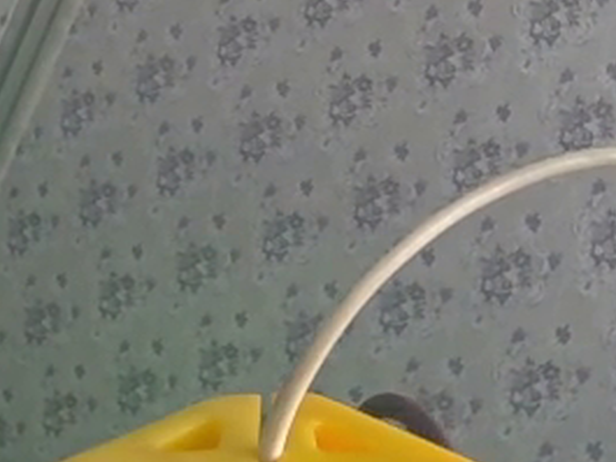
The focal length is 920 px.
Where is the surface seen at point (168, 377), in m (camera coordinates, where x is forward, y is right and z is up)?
(0.834, -0.126, -0.129)

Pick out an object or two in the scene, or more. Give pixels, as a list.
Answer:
- white cable (589, 163)

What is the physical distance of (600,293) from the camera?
0.706 meters

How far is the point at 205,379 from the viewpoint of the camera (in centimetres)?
82.1

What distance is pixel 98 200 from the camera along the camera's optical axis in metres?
0.843

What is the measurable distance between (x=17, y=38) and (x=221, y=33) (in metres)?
0.200

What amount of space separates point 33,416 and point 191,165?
29.3 cm

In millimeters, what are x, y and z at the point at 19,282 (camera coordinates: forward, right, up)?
(878, -278, -49)

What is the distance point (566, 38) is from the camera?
0.695 m

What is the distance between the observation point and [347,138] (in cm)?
76.0

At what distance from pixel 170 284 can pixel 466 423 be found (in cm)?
27.7

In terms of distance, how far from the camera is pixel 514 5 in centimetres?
70.5

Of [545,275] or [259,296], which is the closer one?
[545,275]

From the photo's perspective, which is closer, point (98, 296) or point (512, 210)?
point (512, 210)

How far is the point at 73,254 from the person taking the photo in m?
0.857

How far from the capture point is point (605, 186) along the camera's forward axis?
697mm

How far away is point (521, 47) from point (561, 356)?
237 millimetres
